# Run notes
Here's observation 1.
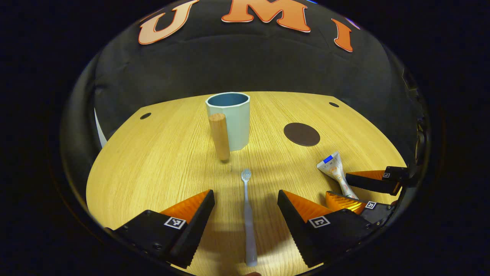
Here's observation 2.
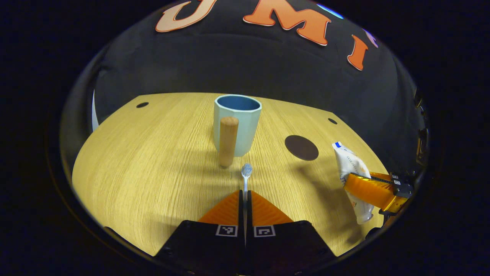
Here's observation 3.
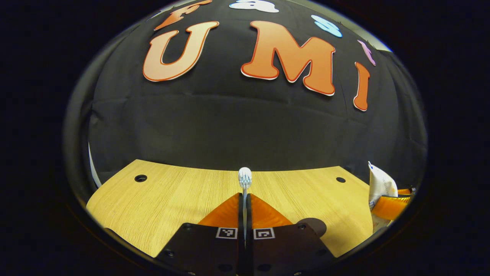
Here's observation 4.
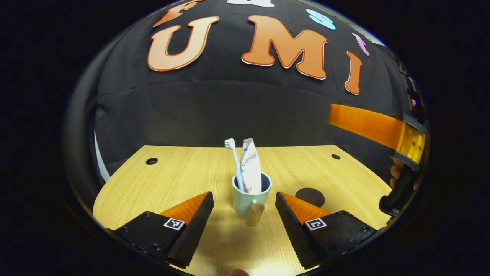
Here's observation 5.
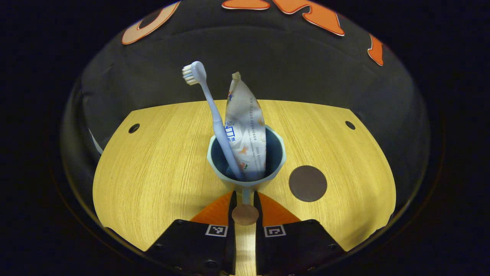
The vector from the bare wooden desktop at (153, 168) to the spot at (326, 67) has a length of 618 millimetres.
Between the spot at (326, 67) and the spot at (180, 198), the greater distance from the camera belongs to the spot at (326, 67).
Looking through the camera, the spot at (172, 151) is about 246 millimetres away.
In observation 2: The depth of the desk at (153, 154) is 191 millimetres.
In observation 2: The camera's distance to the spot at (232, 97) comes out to 210 millimetres.
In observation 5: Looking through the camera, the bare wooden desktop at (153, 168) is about 209 millimetres away.
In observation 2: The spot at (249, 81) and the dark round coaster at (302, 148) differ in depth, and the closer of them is the dark round coaster at (302, 148).
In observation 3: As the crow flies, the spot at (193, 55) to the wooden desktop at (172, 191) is 569 millimetres.
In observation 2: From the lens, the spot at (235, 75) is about 443 millimetres away.
